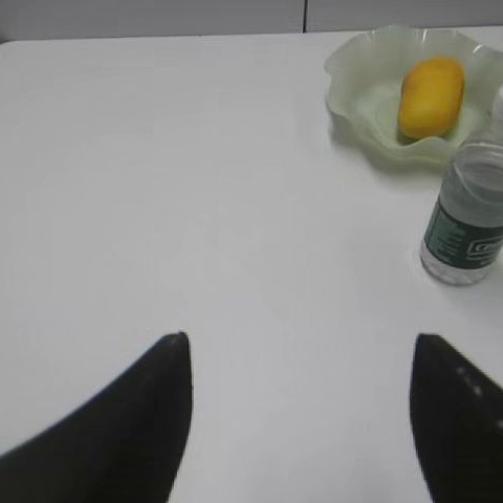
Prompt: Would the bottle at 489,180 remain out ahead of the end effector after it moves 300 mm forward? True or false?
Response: false

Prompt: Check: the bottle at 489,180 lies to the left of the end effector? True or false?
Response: false

